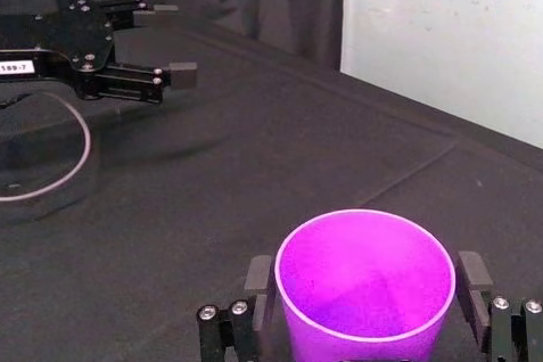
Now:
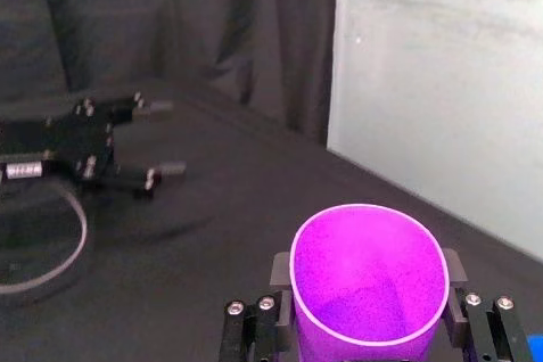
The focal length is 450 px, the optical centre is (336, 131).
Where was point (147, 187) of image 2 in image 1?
[155, 82]
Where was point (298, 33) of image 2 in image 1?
out of view
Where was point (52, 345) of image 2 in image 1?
[60, 257]
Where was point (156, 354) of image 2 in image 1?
[175, 264]
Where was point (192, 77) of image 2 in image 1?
[196, 17]
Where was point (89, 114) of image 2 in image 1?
[85, 10]
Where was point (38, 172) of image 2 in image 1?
[30, 71]
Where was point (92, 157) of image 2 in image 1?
[91, 55]
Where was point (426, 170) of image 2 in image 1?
[445, 107]
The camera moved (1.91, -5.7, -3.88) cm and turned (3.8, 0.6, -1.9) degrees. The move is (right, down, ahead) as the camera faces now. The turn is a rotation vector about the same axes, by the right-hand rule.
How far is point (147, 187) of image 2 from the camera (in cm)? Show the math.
Match in image 1: (155, 82)
Lens distortion: small
With the camera's turn undone = (155, 82) rotated by (-3.8, -0.6, 1.9) degrees = (152, 106)
Shift in y = 106 - 187 = -81 px
Pixels from centre = 106 - 131 = -25 px
Depth = (focal length * move down - pixels from centre * move ahead) / shift = (450 * (-5.7) - (-25) * (-3.88)) / (-81) = (-2565 - 97) / (-81) = -2662 / (-81) = 32.9 cm
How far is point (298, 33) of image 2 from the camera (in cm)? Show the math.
Match in image 1: out of view, so can't triangulate
Depth by eye ≈ 88.9 cm
